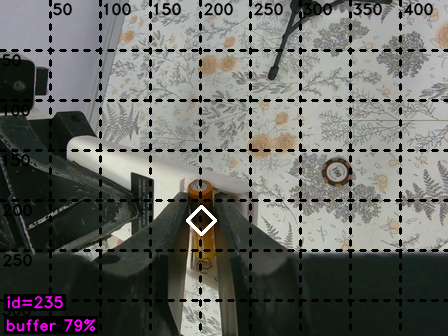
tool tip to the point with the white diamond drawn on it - 1.0 cm
